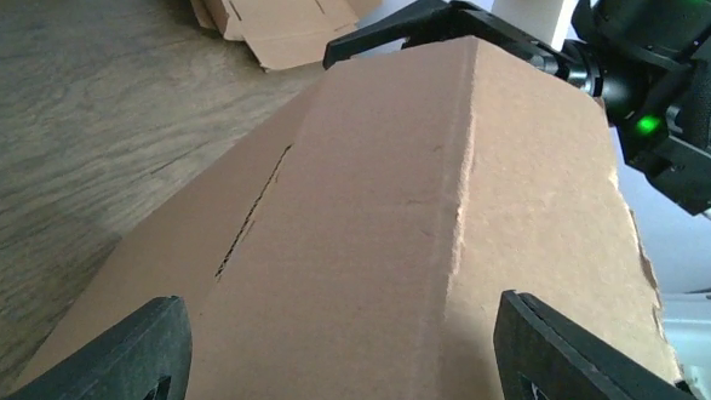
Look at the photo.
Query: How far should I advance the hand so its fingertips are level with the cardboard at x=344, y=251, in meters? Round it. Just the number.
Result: 0.03
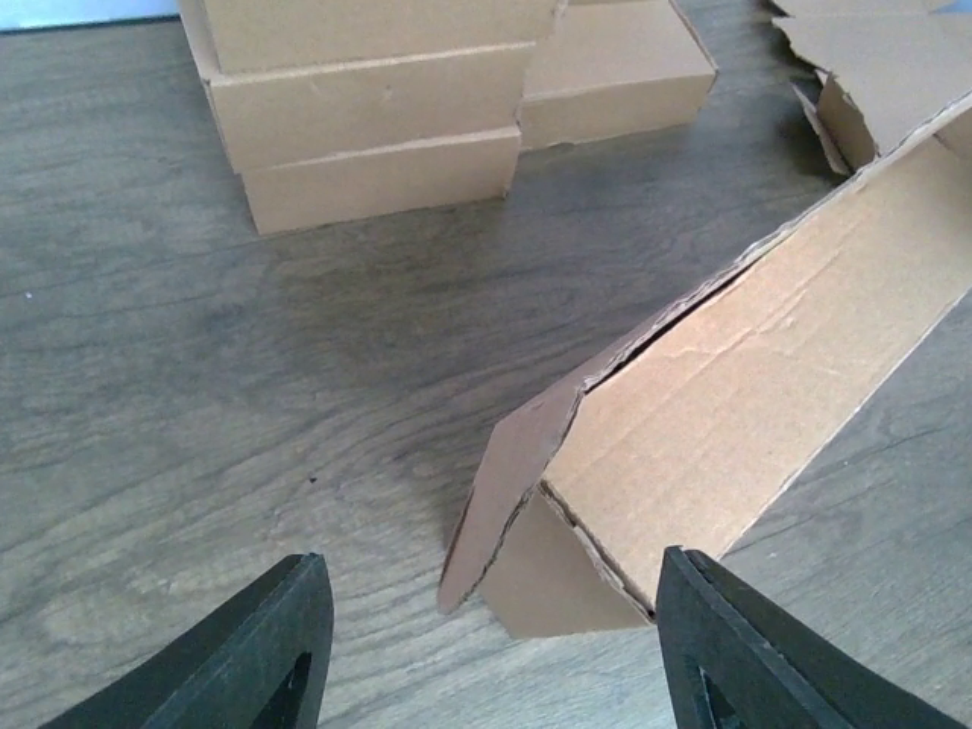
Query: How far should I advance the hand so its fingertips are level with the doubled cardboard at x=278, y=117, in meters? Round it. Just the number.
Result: 0.27
